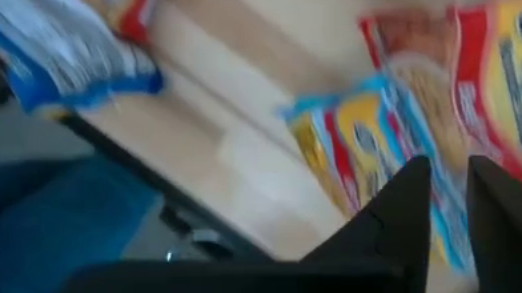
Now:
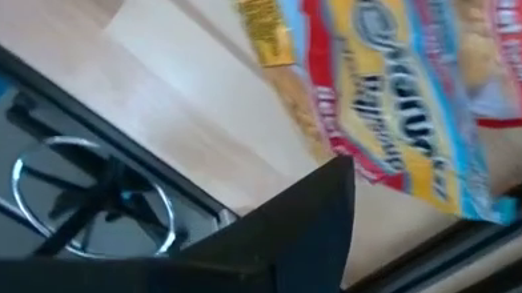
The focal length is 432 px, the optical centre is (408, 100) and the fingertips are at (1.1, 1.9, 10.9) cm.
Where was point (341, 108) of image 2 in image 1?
[361, 195]
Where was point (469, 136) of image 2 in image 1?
[448, 211]
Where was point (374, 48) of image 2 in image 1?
[370, 154]
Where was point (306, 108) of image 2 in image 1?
[342, 198]
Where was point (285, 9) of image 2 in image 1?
[318, 132]
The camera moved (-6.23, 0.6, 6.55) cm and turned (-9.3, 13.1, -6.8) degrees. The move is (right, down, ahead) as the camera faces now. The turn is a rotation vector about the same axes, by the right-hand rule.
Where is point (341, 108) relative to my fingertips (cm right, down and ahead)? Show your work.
Match in image 1: (361, 195)
Lens distortion: small
Corrected for the turn = (361, 195) rotated by (9.3, -13.1, 6.8) degrees = (252, 114)
Shift in x = 252 - 341 = -89 px
Pixels from centre = 252 - 408 = -156 px
Depth = (focal length * move right - pixels from centre * move ahead) / shift = (432 * (-6.23) - (-156) * 6.55) / (-89) = (-2691.36 - (-1021.8)) / (-89) = -1669.56 / (-89) = 18.8 cm
Right of the camera = (x - centre x) * depth / focal length = (341 - 408) * 18.8 / 432 = -2.9 cm
Down from the camera = (y - centre y) * depth / focal length = (108 - 100) * 18.8 / 432 = 0.3 cm
From the fingertips = (right, down, depth) - fingertips = (-2.9, 0.3, 18.8) - (1.1, 1.9, 10.9) = (-4.0, -1.6, 7.9) cm
Would closing now pinch that exact spot? no
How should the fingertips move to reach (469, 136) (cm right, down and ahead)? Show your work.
Match in image 1: (448, 211)
Lens distortion: small
Corrected for the turn = (448, 211) rotated by (9.3, -13.1, 6.8) degrees = (340, 137)
Shift in x = 340 - 469 = -129 px
Pixels from centre = 340 - 408 = -68 px
Depth = (focal length * move right - pixels from centre * move ahead) / shift = (432 * (-6.23) - (-68) * 6.55) / (-129) = (-2691.36 - (-445.4)) / (-129) = -2245.96 / (-129) = 17.4 cm
Right of the camera = (x - centre x) * depth / focal length = (469 - 408) * 17.4 / 432 = 2.5 cm
Down from the camera = (y - centre y) * depth / focal length = (136 - 100) * 17.4 / 432 = 1.4 cm
From the fingertips = (right, down, depth) - fingertips = (2.5, 1.4, 17.4) - (1.1, 1.9, 10.9) = (1.4, -0.5, 6.5) cm
Would closing now pinch that exact spot? no
